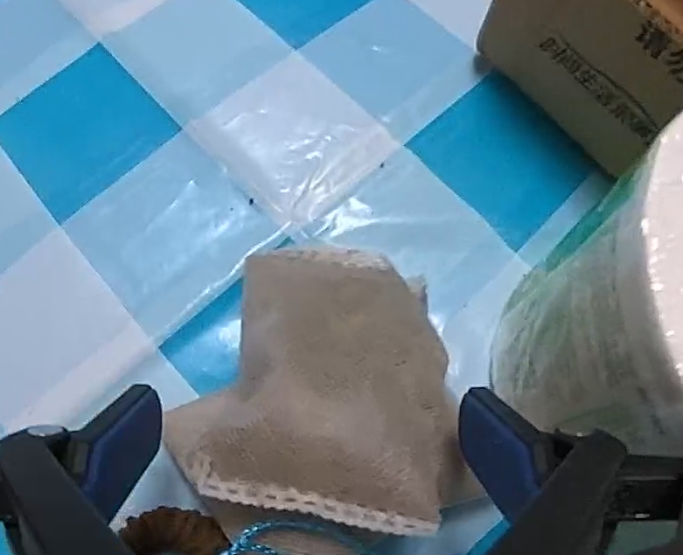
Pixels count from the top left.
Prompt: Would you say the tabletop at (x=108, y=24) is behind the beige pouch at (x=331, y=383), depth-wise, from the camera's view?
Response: yep

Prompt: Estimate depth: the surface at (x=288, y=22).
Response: about 23.9 cm

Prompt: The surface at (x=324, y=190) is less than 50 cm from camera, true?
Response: yep

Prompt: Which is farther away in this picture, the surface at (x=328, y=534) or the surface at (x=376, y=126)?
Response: the surface at (x=376, y=126)

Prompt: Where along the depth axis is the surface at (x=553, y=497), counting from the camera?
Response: about 7.8 cm

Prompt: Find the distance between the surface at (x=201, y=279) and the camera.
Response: about 20.3 cm

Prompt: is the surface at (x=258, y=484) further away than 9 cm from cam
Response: yep

